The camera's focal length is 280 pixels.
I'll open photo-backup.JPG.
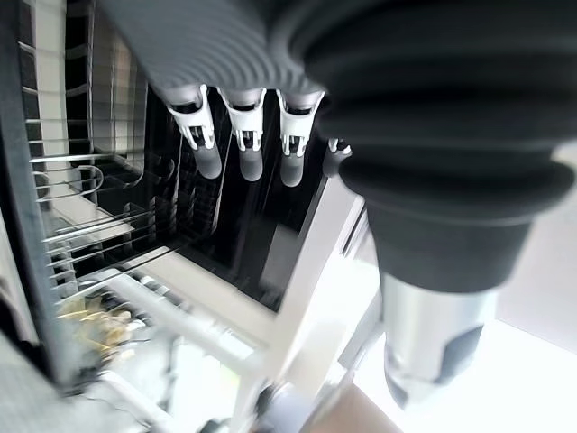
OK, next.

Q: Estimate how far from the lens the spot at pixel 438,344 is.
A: 0.086 metres.
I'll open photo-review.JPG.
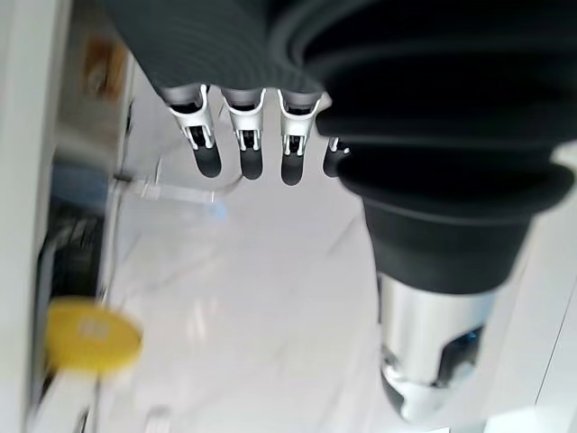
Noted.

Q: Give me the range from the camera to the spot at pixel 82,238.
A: 0.528 metres.
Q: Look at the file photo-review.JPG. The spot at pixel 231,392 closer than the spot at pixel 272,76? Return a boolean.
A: False
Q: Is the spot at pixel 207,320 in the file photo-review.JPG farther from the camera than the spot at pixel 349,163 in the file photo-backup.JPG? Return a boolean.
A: True
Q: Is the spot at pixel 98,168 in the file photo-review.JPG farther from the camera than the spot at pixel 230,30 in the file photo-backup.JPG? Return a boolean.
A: True
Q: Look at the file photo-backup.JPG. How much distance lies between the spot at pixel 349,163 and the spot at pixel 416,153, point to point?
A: 0.021 metres.
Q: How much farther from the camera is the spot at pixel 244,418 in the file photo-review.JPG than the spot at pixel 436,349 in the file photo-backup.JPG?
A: 0.832 metres.
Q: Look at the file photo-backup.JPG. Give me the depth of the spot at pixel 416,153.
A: 0.071 metres.
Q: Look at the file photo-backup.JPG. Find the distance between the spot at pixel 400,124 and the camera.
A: 0.066 metres.
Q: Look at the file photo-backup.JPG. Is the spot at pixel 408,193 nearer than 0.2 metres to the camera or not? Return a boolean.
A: True
